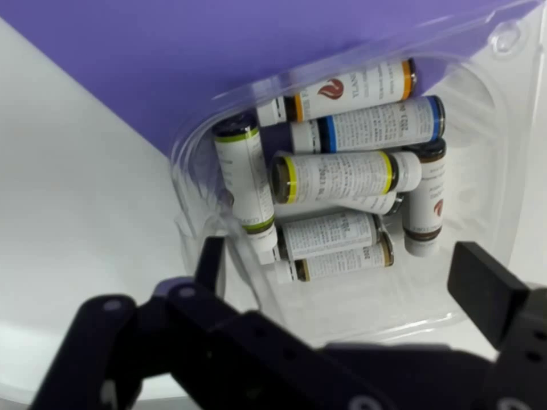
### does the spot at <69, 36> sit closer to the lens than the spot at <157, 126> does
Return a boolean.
True

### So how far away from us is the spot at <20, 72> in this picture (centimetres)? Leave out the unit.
21

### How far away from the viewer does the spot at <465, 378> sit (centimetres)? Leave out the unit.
9

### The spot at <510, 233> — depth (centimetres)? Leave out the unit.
31

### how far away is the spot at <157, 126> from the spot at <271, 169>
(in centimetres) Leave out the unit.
7

